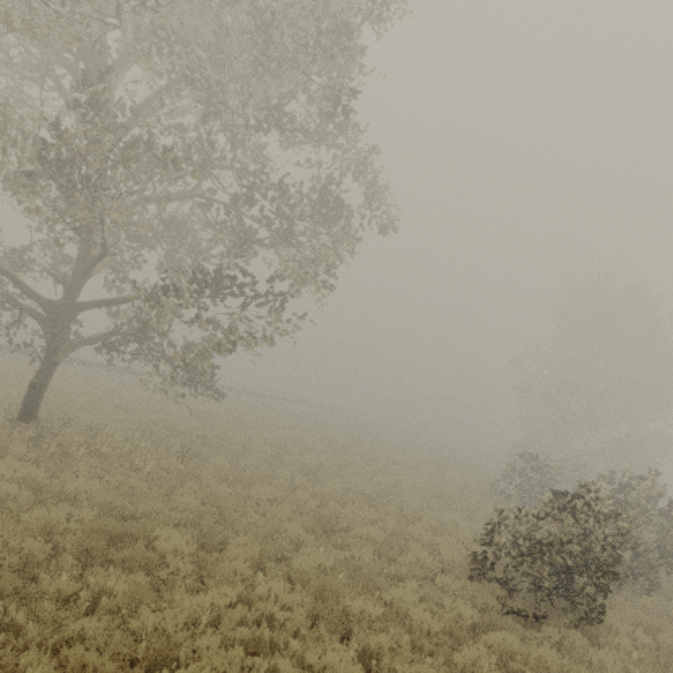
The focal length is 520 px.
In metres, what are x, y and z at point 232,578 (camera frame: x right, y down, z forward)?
(-1.65, 3.94, 8.22)

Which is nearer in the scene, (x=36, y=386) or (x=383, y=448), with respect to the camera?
(x=36, y=386)

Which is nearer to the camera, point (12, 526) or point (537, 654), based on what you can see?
point (537, 654)

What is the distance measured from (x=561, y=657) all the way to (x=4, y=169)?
13784 millimetres

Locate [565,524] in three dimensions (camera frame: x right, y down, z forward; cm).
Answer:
(485, 401, 1022)

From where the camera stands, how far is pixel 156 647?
5.89 m

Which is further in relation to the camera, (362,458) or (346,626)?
(362,458)

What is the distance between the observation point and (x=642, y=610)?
11944 mm

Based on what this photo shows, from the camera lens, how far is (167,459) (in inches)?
551

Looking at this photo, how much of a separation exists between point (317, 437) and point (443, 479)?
25.1 ft

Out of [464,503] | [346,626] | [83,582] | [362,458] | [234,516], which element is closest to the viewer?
[83,582]

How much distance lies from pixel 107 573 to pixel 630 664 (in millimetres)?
8990

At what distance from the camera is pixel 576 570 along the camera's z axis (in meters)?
10.0

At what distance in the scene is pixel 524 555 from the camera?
10154 millimetres

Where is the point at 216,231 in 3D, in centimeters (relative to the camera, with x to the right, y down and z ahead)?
(-331, -287, 1548)

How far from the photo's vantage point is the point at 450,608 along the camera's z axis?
28.0ft

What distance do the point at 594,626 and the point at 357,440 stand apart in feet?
78.0

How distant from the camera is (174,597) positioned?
279 inches

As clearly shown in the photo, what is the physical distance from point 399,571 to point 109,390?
20.0 m

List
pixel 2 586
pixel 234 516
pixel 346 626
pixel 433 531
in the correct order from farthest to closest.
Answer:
1. pixel 433 531
2. pixel 234 516
3. pixel 346 626
4. pixel 2 586

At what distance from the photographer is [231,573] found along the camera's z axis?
790 cm
